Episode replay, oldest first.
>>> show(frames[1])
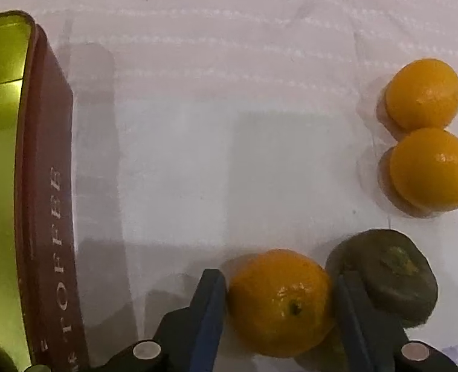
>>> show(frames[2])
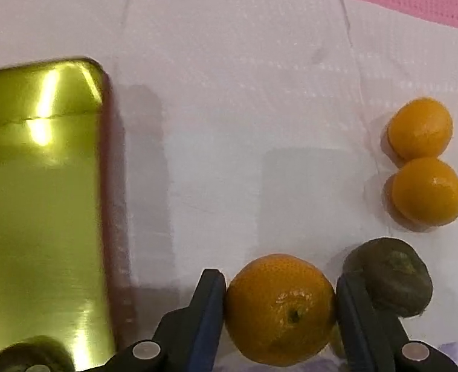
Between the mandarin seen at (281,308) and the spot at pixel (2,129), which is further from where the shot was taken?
Between the spot at pixel (2,129) and the mandarin seen at (281,308), the more distant from the lens is the spot at pixel (2,129).

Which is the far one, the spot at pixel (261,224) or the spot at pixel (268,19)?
Seen from the camera, of the spot at pixel (261,224) and the spot at pixel (268,19) the further one is the spot at pixel (268,19).

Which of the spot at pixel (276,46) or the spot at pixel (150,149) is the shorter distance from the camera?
Between the spot at pixel (276,46) and the spot at pixel (150,149), the one that comes first in depth is the spot at pixel (150,149).

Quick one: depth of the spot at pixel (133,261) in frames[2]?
Along the camera's viewing axis, the spot at pixel (133,261) in frames[2] is 17.0 cm out.

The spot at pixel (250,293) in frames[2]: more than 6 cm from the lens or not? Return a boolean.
True

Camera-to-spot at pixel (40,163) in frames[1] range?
The spot at pixel (40,163) in frames[1] lies at roughly 11.0 cm from the camera.

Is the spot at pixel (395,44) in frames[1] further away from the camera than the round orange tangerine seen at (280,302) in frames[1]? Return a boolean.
True

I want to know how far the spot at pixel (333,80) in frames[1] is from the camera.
The depth of the spot at pixel (333,80) in frames[1] is 16.9 cm.

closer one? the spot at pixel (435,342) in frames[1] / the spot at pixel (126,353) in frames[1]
Between the spot at pixel (435,342) in frames[1] and the spot at pixel (126,353) in frames[1], the lens is nearest to the spot at pixel (126,353) in frames[1].

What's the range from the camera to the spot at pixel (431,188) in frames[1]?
The range from the camera to the spot at pixel (431,188) in frames[1] is 13.3 cm.

